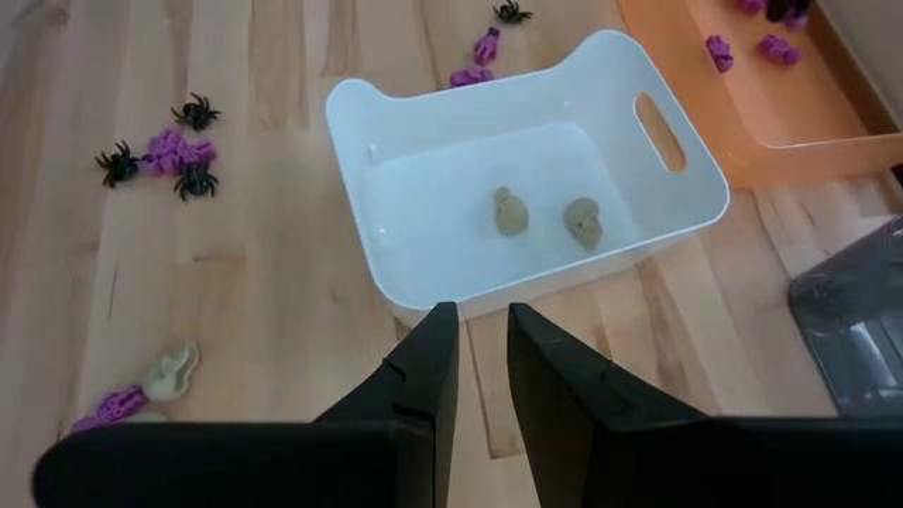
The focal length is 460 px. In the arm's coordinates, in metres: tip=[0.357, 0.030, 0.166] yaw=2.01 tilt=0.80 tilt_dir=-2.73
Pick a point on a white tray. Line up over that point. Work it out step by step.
White tray: pixel (538, 133)
Where the gripper would land: (457, 408)
Gap right in the picture: about 0.060 m
Gap up in the picture: about 0.193 m
Picture right, in the arm's axes = (cos(yaw), sin(yaw)) = (cos(2.01), sin(2.01)) = (-0.425, 0.905)
Picture up, in the arm's axes = (-sin(yaw), cos(yaw)) = (-0.905, -0.425)
Move = gap right * picture right + gap up * picture up = 0.060 * (-0.425, 0.905) + 0.193 * (-0.905, -0.425) = (-0.200, -0.028) m
New position = tip + move = (0.357, 0.030) + (-0.200, -0.028) = (0.157, 0.002) m
Distance to move = sqrt((-0.200)^2 + (-0.028)^2) = 0.202 m
Lined up before moving (within 0.02 m)? 0.202 >= 0.02, so no
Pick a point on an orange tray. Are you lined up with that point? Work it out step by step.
Orange tray: pixel (776, 117)
Where the gripper would land: (457, 408)
Gap right in the picture: about 0.263 m
Gap up in the picture: about 0.228 m
Picture right, in the arm's axes = (cos(yaw), sin(yaw)) = (cos(2.01), sin(2.01)) = (-0.425, 0.905)
Picture up, in the arm's axes = (-sin(yaw), cos(yaw)) = (-0.905, -0.425)
Move = gap right * picture right + gap up * picture up = 0.263 * (-0.425, 0.905) + 0.228 * (-0.905, -0.425) = (-0.318, 0.141) m
New position = tip + move = (0.357, 0.030) + (-0.318, 0.141) = (0.039, 0.171) m
Distance to move = sqrt((-0.318)^2 + 0.141^2) = 0.348 m
Lined up (within 0.02 m)? 0.348 >= 0.02, so no
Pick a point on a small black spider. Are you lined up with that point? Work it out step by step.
Small black spider: pixel (195, 117)
Where the gripper would land: (457, 408)
Gap right in the picture: about -0.186 m
Gap up in the picture: about 0.192 m
Picture right, in the arm's axes = (cos(yaw), sin(yaw)) = (cos(2.01), sin(2.01)) = (-0.425, 0.905)
Picture up, in the arm's axes = (-sin(yaw), cos(yaw)) = (-0.905, -0.425)
Move = gap right * picture right + gap up * picture up = -0.186 * (-0.425, 0.905) + 0.192 * (-0.905, -0.425) = (-0.095, -0.250) m
New position = tip + move = (0.357, 0.030) + (-0.095, -0.250) = (0.262, -0.220) m
Distance to move = sqrt((-0.095)^2 + (-0.250)^2) = 0.267 m
Lined up (within 0.02 m)? 0.267 >= 0.02, so no
